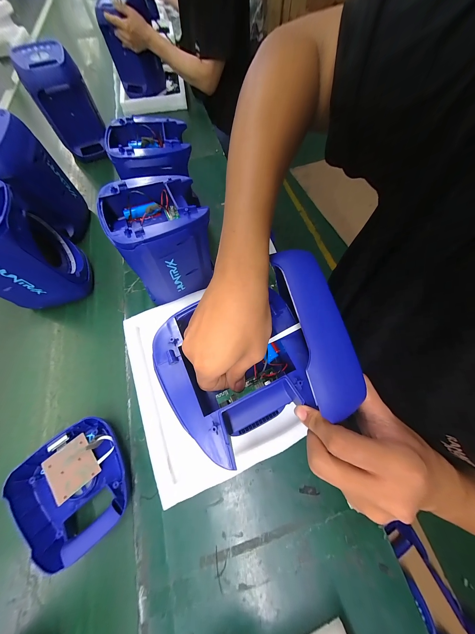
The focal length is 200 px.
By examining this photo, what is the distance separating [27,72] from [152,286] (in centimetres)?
83.2

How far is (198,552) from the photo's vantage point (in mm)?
321

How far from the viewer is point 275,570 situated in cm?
31.2

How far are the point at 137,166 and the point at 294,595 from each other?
79.9cm

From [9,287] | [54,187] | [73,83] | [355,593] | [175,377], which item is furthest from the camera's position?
[73,83]

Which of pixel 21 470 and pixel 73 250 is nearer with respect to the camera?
pixel 21 470

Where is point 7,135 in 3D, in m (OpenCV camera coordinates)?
(-0.476, -0.376, 0.415)

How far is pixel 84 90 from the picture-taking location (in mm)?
692

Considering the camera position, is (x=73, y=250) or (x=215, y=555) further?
(x=73, y=250)

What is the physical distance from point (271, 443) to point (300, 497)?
108 mm

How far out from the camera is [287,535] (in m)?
0.328

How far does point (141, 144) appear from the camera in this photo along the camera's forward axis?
476mm

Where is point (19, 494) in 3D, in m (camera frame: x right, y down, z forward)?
(-0.369, 0.299, 0.338)

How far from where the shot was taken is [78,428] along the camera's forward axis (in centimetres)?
38.6

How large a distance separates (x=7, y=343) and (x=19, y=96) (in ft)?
5.131

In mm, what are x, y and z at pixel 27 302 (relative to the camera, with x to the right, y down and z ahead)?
(-511, -35, 486)

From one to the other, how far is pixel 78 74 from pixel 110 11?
40.4 centimetres

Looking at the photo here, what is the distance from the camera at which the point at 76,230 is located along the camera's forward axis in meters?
0.601

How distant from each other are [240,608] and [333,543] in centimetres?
16.6

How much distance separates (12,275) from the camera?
401mm

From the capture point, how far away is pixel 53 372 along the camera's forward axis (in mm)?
456

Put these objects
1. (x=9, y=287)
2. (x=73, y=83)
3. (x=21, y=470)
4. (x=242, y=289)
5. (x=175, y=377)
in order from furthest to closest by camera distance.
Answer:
1. (x=73, y=83)
2. (x=9, y=287)
3. (x=21, y=470)
4. (x=175, y=377)
5. (x=242, y=289)

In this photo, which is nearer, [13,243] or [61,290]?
[13,243]
